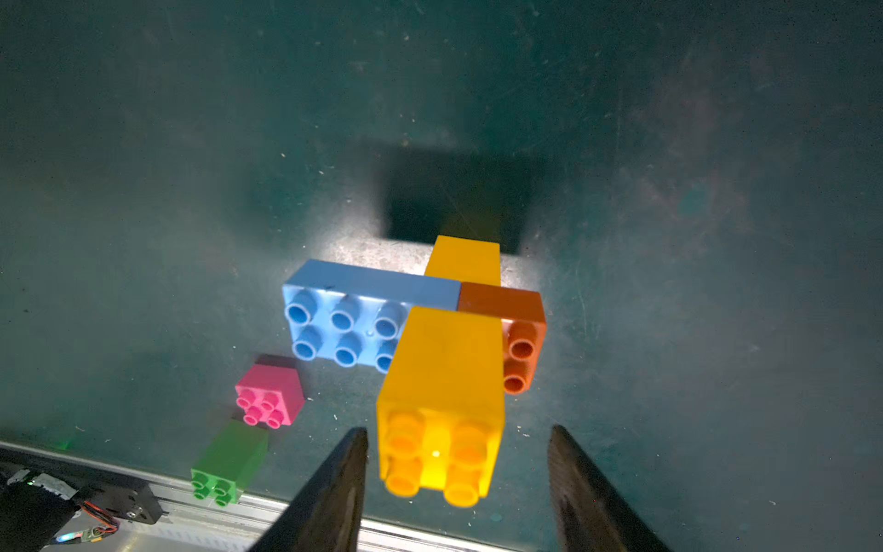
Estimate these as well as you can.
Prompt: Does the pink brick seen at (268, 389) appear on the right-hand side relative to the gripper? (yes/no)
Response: no

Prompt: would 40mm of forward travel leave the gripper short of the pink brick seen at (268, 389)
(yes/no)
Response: yes

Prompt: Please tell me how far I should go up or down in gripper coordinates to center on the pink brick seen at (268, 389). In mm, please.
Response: 67mm down

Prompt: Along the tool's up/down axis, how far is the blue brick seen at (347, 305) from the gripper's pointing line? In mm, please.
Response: 30mm up

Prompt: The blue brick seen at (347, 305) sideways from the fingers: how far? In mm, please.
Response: 35mm left

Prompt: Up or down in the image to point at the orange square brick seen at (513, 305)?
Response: up

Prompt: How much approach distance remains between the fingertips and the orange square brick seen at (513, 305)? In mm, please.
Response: 31mm

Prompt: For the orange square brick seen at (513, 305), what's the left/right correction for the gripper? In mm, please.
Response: 23mm right

